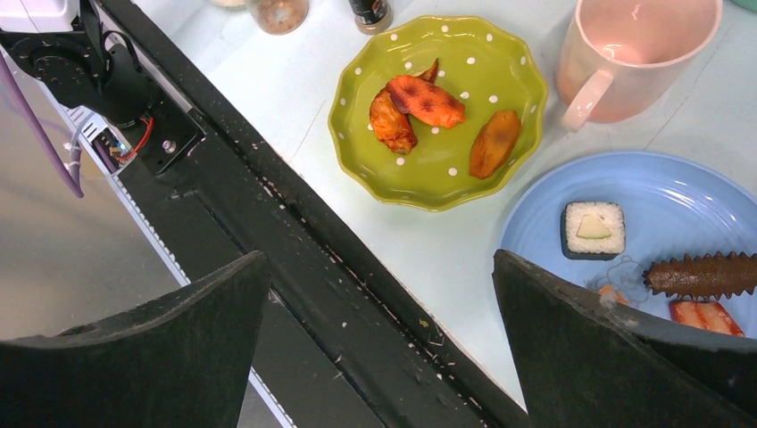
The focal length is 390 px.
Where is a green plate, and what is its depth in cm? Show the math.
Pixel: (487, 67)
Edge pixels: (335, 96), (541, 126)
Apparent size = √((541 - 335)² + (126 - 96)²) = 208 px
True size ≈ 18.9 cm
Depth = focal length · true size / apparent size = 390 · 18.9 / 208 = 35.4 cm
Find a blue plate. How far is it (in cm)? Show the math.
Pixel: (689, 211)
Edge pixels: (612, 284), (663, 155)
Apparent size = √((663 - 612)² + (284 - 155)²) = 139 px
True size ≈ 10.5 cm
Depth = focal length · true size / apparent size = 390 · 10.5 / 139 = 29.5 cm
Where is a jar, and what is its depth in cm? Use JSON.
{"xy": [279, 20], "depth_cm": 41.9}
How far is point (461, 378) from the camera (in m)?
0.316
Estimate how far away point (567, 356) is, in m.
0.091
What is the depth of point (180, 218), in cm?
39.7
